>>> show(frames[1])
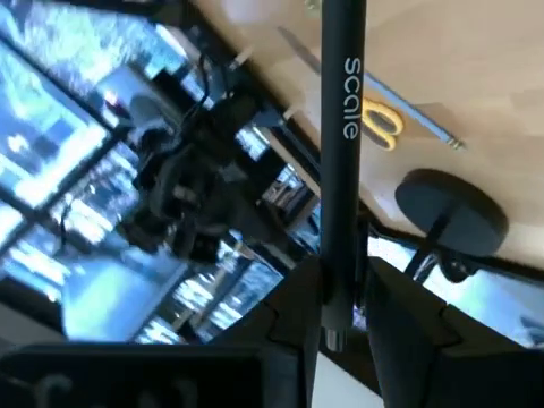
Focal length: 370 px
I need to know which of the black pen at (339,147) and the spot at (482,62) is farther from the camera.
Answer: the spot at (482,62)
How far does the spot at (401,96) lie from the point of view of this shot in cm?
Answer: ~38.1cm
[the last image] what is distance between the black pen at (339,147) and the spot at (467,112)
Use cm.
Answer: ~30.6cm
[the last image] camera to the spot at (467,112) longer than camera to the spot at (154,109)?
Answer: nope
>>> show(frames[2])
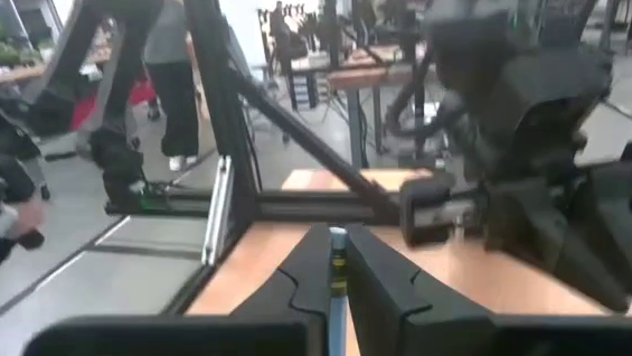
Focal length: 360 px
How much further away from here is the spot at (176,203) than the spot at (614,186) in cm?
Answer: ~39.6cm
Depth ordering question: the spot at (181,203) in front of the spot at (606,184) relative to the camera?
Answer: nope
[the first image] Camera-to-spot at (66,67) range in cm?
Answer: ~279.2cm
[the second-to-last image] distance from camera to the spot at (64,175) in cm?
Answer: ~287.7cm
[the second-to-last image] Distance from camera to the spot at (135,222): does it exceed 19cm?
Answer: yep
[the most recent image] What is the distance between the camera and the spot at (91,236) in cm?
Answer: ~200.3cm
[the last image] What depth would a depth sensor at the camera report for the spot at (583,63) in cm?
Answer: ~20.5cm
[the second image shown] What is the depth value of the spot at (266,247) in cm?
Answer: ~48.1cm
